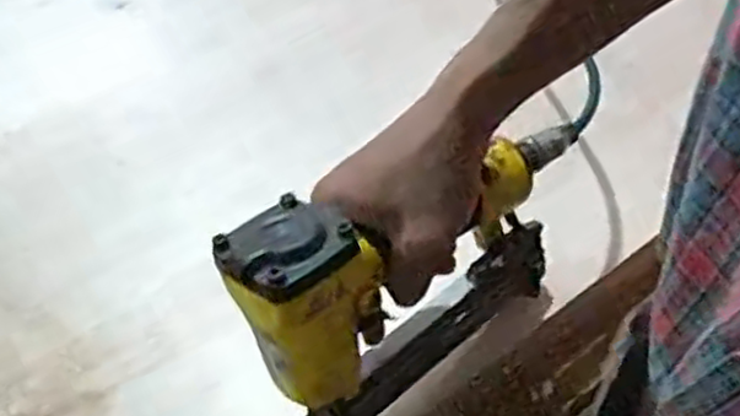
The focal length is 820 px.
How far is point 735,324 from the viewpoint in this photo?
0.264 meters

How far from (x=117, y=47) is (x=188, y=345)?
1.360 ft

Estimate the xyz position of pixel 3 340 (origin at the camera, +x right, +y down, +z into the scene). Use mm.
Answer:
(-266, 98, 600)

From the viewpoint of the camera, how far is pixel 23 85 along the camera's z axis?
836 mm

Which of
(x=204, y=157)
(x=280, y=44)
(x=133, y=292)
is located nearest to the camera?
(x=133, y=292)

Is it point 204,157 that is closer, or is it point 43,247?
point 43,247

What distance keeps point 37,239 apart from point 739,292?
1.859ft

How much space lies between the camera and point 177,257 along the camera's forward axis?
65.1cm

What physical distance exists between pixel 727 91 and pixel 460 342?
0.288 meters

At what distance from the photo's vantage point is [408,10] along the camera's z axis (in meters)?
0.930

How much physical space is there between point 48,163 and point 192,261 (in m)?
0.203

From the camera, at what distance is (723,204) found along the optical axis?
0.306 metres

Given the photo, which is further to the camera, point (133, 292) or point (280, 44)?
point (280, 44)

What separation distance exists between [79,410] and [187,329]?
0.295 ft

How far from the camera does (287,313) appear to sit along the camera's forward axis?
38.7cm

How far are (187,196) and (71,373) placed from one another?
7.51 inches

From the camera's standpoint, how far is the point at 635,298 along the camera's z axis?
602 mm

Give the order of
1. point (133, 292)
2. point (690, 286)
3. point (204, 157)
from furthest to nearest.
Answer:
point (204, 157), point (133, 292), point (690, 286)

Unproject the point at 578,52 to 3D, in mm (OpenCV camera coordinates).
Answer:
(111, -82, 436)

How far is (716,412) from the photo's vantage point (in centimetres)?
27.7

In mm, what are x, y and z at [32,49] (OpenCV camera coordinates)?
(-346, -160, 875)

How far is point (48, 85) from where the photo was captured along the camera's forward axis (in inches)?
32.62
